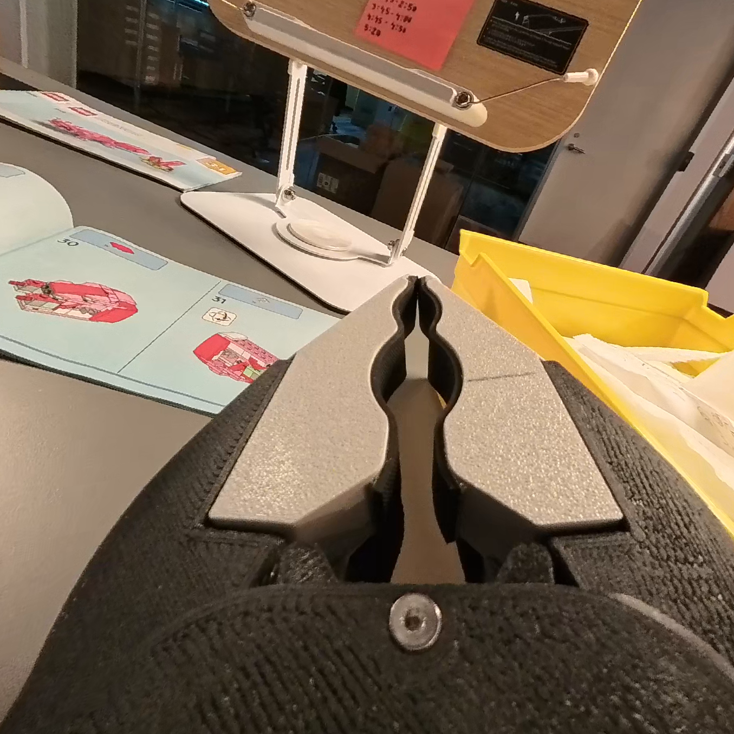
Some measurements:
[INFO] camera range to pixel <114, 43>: 3.066 metres.
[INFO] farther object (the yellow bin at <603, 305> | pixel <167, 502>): The yellow bin at <603, 305>.
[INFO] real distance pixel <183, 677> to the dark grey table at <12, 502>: 0.149 metres.
